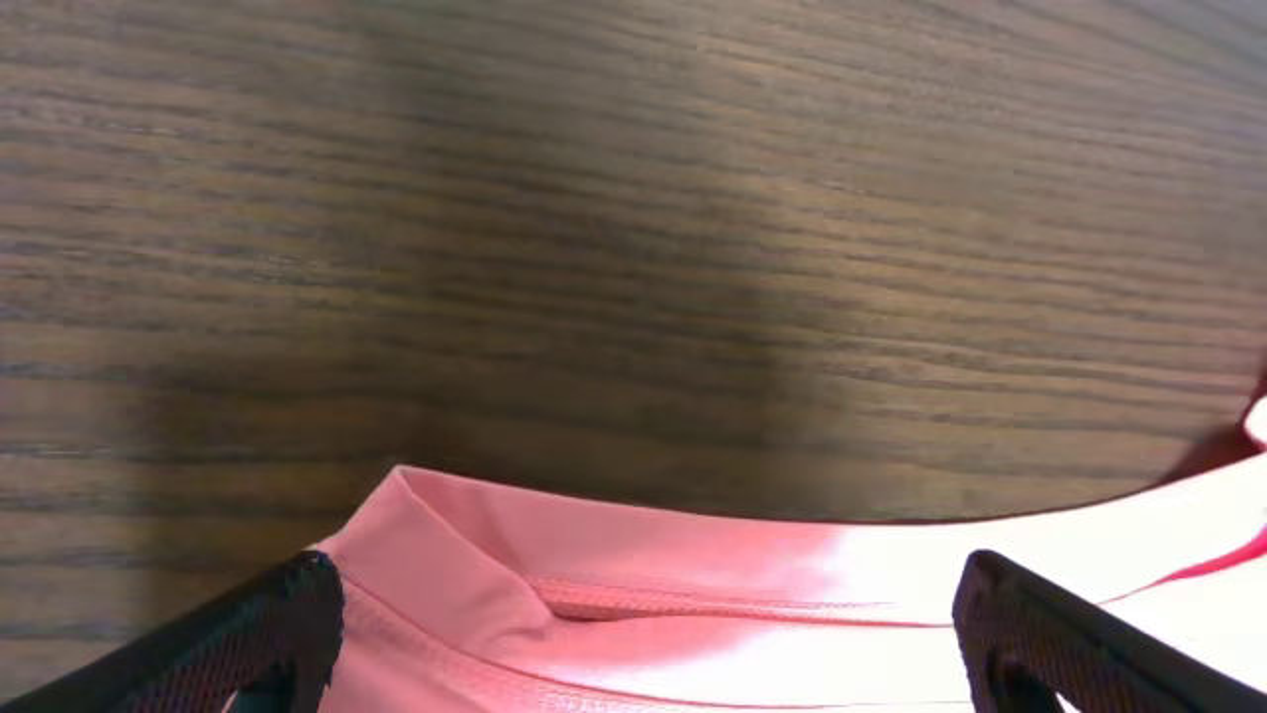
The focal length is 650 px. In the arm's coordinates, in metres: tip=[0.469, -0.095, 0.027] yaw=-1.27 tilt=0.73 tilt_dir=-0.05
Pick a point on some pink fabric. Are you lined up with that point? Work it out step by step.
Pink fabric: pixel (543, 603)
Where the gripper would land, going straight down: (580, 564)
Offset right in the image ≈ -0.007 m
Offset up in the image ≈ -0.007 m
Image right, in the arm's axes = (cos(yaw), sin(yaw)) = (cos(-1.27), sin(-1.27)) = (0.296, -0.955)
Image up, in the arm's axes = (-sin(yaw), cos(yaw)) = (0.955, 0.296)
Move = offset right × image right + offset up × image up = -0.007 × (0.296, -0.955) + (-0.007) × (0.955, 0.296) = (-0.009, 0.005) m
Target = tip + move = (0.469, -0.095) + (-0.009, 0.005) = (0.460, -0.090) m
Length of the move = √((-0.009)² + 0.005²) = 0.010 m
Lined up (within 0.02 m)? 0.010 < 0.02, so yes
